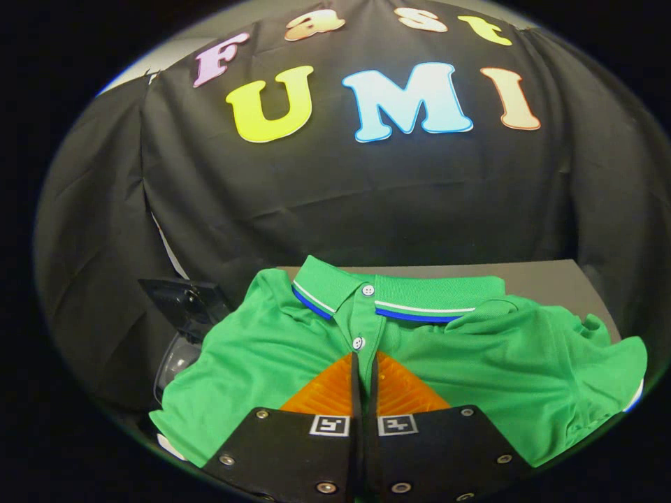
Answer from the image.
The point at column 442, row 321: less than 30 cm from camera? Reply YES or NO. YES
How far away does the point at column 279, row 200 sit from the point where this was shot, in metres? I'd say 0.754 m.
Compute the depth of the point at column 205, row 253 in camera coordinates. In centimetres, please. Its depth is about 85.2 cm.
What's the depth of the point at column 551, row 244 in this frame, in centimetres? Close to 55.0 cm.
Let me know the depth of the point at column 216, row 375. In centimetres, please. About 13.2 cm from the camera.
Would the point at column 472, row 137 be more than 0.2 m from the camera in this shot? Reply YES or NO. YES
